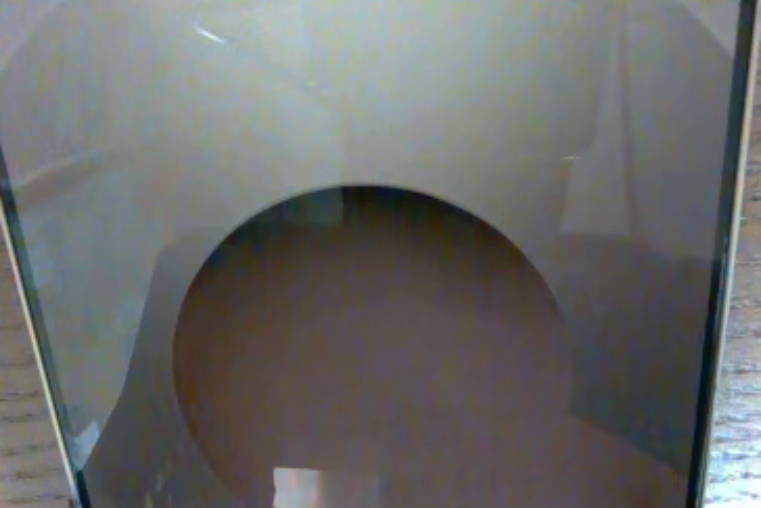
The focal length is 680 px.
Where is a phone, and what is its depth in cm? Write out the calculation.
Position in the image: (366, 151)
Edge pixels: (26, 310), (724, 310)
Span in the image = 724 - 26 = 698 px
Actual span ≈ 7.7 cm
Distance from the camera = focal length × actual span / span in the image = 680 × 7.7 / 698 = 7.5 cm
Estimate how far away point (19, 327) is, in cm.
8.7
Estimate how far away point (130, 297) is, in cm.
7.5
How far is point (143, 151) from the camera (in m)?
0.07
